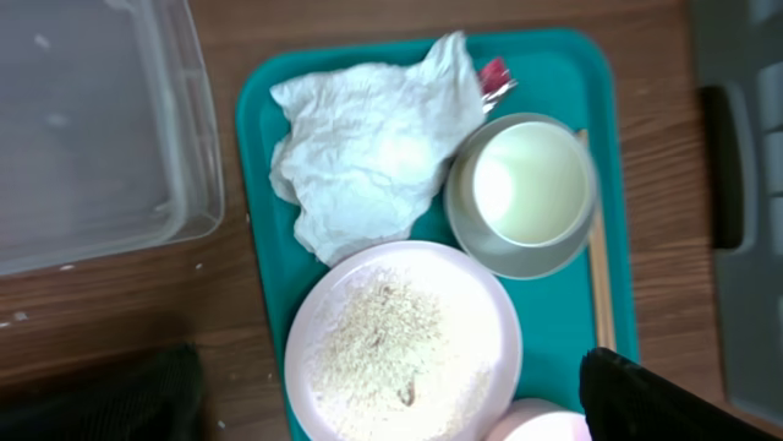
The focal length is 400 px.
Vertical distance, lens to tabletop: 31.6 cm
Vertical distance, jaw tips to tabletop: 22.4 cm
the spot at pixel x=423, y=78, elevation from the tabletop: 2.8 cm
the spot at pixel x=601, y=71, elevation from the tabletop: 1.9 cm
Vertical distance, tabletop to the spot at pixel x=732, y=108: 3.0 cm
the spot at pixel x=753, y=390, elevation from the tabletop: 2.8 cm
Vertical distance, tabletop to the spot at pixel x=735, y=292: 1.9 cm
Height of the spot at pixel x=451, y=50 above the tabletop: 3.1 cm
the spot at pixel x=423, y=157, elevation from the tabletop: 4.7 cm
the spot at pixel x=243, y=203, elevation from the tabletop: 0.0 cm
